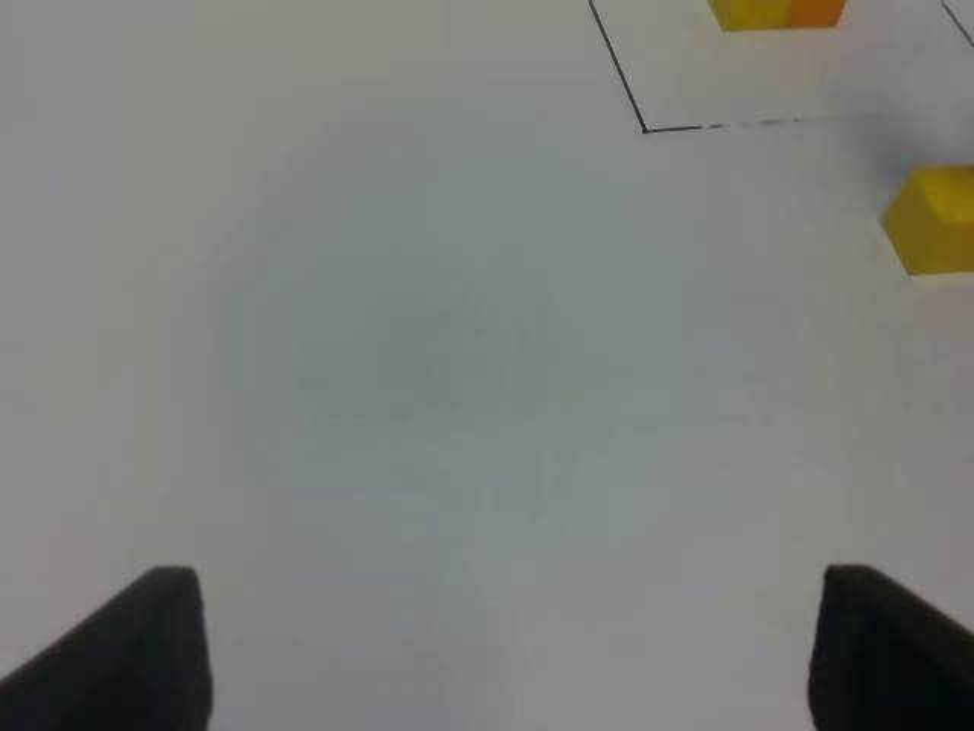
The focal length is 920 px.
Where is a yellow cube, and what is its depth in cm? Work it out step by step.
Position in the image: (929, 221)
Opposite edges: (928, 168), (928, 273)
Size in pixels = 273 − 168 = 105 px
Physical size ≈ 5.0 cm
Distance from the camera = focal length × physical size / size in pixels = 920 × 5.0 / 105 = 43.8 cm
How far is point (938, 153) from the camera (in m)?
0.503
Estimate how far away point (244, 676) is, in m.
0.329
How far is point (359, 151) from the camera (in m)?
0.492
